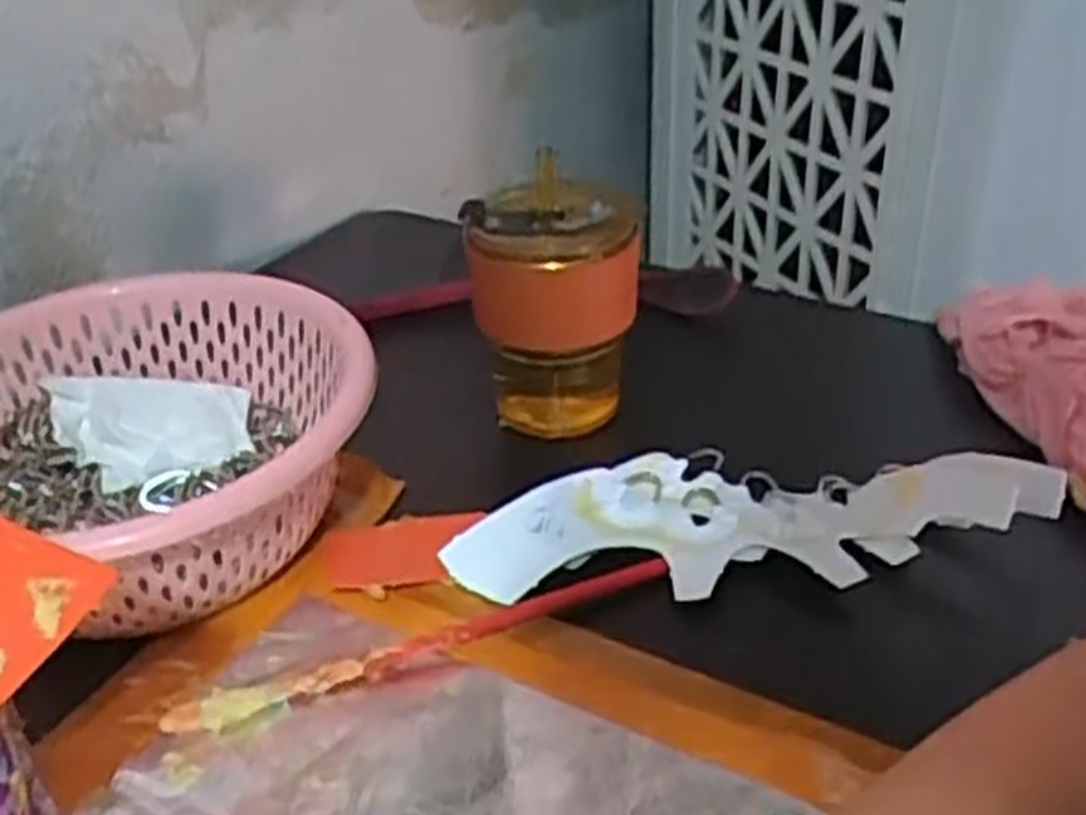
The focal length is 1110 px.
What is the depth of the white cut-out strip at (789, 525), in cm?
50.2
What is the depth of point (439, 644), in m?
0.451
